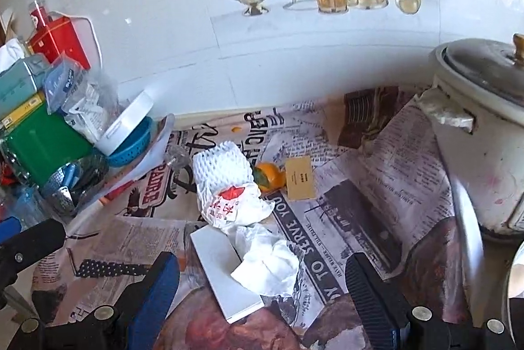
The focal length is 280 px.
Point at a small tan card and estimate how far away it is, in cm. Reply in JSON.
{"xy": [300, 177], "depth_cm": 39.1}
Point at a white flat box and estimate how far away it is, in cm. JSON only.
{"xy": [225, 277], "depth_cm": 33.5}
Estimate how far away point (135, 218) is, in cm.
48.2
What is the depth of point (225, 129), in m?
0.635
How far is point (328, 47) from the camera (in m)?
0.451
